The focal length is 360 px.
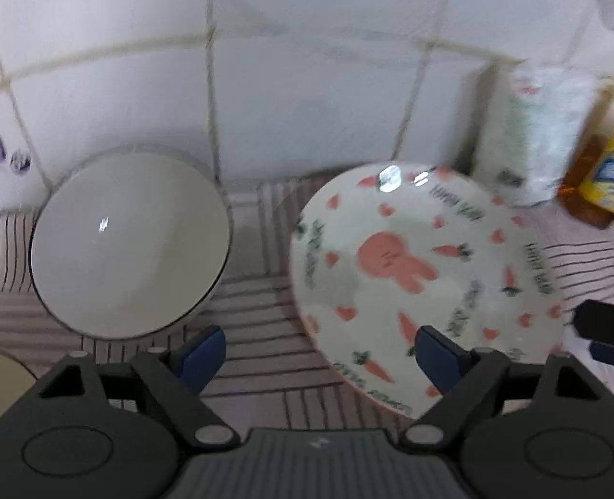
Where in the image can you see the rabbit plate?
(423,282)

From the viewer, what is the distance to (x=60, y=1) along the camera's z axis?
0.135 meters

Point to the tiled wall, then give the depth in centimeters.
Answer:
(313,70), 22.3 centimeters

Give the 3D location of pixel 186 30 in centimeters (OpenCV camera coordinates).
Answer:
(-7.4, -13.1, 18.0)

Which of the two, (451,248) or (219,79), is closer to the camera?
(219,79)

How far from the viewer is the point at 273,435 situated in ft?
0.199

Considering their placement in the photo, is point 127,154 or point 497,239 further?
point 497,239

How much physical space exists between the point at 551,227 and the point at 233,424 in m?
0.333

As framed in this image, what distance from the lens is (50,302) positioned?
147 mm

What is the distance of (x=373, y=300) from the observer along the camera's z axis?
0.233 m

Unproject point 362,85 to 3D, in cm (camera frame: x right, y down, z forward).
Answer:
(3.9, -11.8, 23.8)

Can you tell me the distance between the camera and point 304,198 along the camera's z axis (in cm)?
27.6

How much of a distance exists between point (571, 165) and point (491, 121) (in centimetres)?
16.0

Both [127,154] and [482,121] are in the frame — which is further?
[482,121]

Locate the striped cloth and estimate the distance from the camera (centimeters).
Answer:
(265,378), 19.7 centimeters

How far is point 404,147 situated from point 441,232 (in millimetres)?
80

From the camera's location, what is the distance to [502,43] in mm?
215

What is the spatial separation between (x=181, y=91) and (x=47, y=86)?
0.099 metres

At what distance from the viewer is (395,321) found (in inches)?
8.88

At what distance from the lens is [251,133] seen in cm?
25.5

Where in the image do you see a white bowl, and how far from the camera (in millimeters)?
(130, 244), 206 millimeters
